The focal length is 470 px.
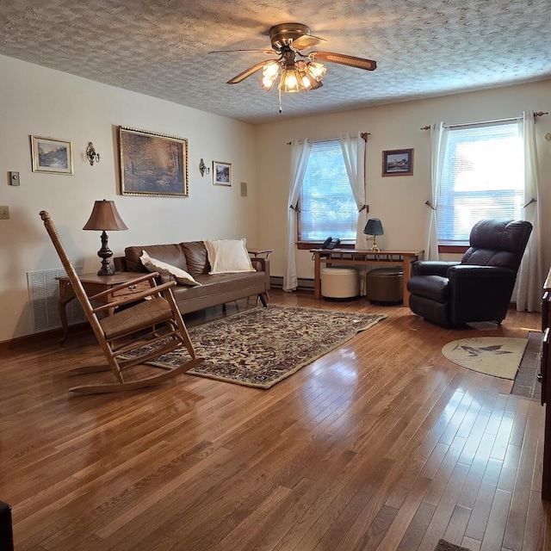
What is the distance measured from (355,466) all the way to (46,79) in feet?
13.4

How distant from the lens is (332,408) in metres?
2.62

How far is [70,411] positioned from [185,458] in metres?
0.92

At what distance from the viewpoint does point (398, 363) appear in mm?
3383

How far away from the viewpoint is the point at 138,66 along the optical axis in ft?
13.5

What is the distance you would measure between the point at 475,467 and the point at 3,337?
12.2 ft

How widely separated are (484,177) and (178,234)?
358 cm

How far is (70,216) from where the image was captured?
4.39 metres

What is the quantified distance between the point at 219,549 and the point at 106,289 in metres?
2.69

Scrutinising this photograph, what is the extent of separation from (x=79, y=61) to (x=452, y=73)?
11.2ft

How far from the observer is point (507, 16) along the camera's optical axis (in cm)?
319

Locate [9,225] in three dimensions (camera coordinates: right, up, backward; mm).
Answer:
(-2231, 415, -3918)

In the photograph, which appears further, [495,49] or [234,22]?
[495,49]

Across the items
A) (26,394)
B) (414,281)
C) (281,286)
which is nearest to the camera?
(26,394)

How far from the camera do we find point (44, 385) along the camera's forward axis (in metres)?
3.07

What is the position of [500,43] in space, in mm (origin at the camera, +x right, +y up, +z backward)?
(1775, 1830, -3689)

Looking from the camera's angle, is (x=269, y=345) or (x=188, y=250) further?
(x=188, y=250)

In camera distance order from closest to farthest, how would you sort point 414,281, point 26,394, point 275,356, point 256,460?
point 256,460 → point 26,394 → point 275,356 → point 414,281

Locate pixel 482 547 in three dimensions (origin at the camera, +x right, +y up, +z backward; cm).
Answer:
(66, -87, -150)

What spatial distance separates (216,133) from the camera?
241 inches

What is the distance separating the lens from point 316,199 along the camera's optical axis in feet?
21.0

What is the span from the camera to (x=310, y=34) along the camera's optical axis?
3416 millimetres
